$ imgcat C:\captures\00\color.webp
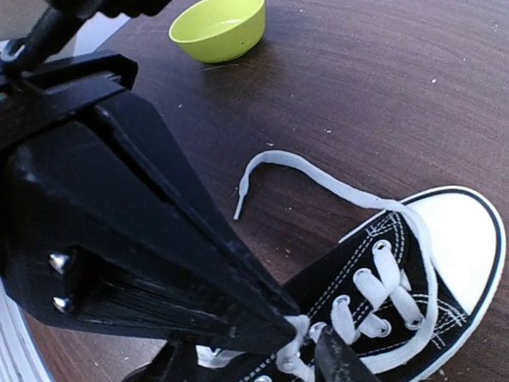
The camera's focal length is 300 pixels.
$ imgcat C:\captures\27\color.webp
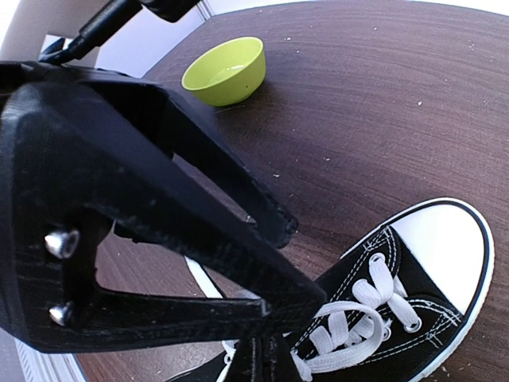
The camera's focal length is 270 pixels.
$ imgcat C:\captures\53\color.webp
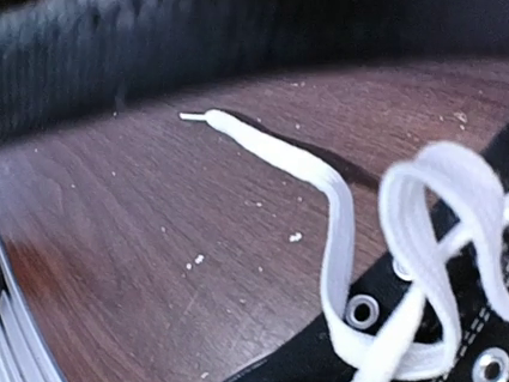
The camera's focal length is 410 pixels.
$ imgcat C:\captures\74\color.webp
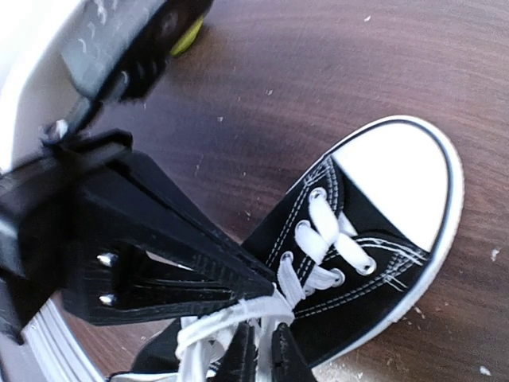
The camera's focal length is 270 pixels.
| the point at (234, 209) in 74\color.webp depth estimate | 19 cm |
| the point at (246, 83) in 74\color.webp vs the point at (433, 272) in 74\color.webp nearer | the point at (433, 272) in 74\color.webp |
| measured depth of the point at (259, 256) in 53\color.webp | 16 cm |
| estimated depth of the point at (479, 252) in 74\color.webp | 11 cm |
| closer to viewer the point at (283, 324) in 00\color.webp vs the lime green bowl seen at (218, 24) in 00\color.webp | the point at (283, 324) in 00\color.webp |
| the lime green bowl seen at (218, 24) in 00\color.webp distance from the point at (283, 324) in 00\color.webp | 36 cm |
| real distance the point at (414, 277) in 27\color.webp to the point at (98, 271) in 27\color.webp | 31 cm |
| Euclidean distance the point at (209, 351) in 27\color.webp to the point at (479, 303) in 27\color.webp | 18 cm |
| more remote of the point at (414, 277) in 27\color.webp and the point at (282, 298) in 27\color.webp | the point at (414, 277) in 27\color.webp |
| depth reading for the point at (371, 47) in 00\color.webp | 26 cm |
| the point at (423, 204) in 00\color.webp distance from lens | 14 cm |
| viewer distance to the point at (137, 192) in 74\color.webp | 9 cm |
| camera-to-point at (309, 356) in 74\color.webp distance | 12 cm |
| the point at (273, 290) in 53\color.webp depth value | 15 cm |
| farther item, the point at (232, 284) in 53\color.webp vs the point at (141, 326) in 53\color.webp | the point at (141, 326) in 53\color.webp |
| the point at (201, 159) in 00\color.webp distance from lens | 25 cm |
